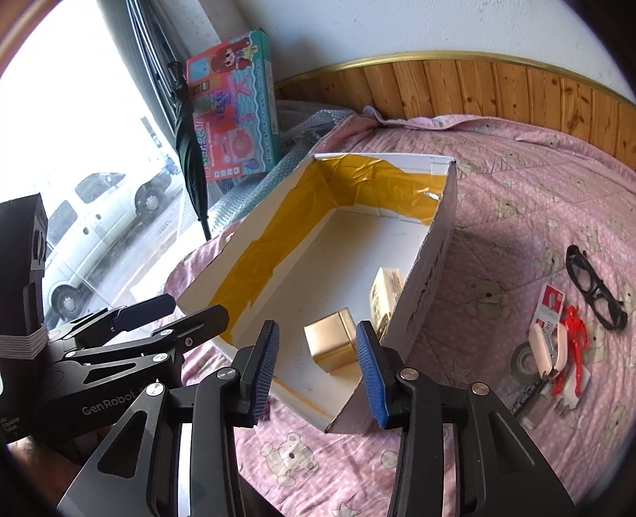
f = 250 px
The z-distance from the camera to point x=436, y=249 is 20.9 centimeters.
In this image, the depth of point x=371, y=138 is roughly 59.1 centimeters.
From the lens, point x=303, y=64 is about 62.2 centimeters away.
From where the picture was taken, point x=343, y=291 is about 32.9 centimeters away.
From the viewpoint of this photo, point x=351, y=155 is 32.8 centimeters away.
